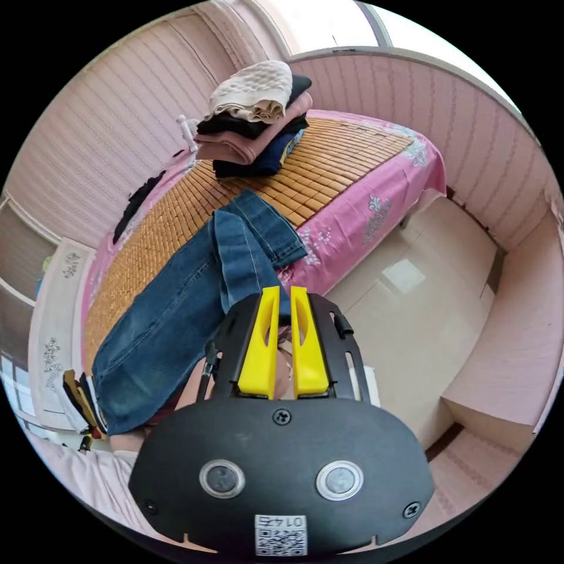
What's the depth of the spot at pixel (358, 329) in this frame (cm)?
63.6 centimeters
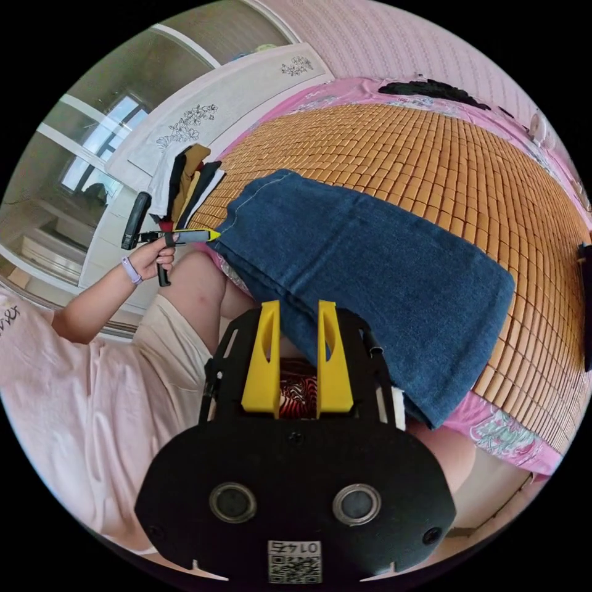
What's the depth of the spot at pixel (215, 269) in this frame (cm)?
43.5 centimeters
